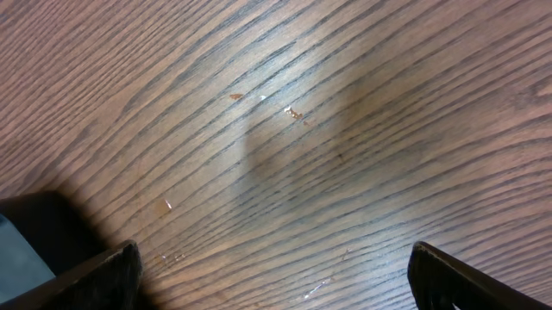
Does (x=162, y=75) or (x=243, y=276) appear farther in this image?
(x=243, y=276)

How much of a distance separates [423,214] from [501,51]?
3.83 inches

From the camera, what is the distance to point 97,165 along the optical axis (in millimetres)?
196

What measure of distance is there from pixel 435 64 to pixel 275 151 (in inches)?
3.98

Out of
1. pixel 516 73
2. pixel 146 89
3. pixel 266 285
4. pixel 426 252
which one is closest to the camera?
pixel 426 252

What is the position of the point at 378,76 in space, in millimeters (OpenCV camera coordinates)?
(58, -43, 155)

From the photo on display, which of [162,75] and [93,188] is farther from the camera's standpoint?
[93,188]

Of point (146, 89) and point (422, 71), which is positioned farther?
point (146, 89)

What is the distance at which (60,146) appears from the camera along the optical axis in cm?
19.7

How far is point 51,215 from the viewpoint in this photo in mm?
189

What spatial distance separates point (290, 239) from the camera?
0.186 metres

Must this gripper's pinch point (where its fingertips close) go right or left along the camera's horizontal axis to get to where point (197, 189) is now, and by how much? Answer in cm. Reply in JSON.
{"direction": "left", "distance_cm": 5.1}

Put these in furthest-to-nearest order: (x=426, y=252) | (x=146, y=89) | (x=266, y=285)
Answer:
(x=266, y=285)
(x=146, y=89)
(x=426, y=252)

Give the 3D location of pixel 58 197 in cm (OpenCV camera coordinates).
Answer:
(-15.8, 3.2, 20.3)

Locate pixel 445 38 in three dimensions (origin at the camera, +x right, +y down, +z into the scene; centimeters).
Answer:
(9.0, -6.1, 14.5)

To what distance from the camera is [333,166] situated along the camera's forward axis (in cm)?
17.0

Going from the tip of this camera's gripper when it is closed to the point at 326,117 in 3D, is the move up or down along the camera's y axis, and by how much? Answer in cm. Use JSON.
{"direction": "up", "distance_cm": 5.6}

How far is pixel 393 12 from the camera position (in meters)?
0.146

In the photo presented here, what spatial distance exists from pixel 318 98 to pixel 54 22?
174mm

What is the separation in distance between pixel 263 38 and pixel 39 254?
186mm

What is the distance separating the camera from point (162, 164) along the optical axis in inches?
7.41

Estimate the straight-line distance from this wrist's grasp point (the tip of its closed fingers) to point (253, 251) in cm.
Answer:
10.4

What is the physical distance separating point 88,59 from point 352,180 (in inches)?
7.25

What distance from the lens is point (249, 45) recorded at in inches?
6.35

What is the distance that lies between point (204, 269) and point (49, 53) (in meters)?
0.180

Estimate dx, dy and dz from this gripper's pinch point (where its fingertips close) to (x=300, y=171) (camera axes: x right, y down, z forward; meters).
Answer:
(0.017, -0.024, 0.080)

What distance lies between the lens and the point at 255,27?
0.520 ft
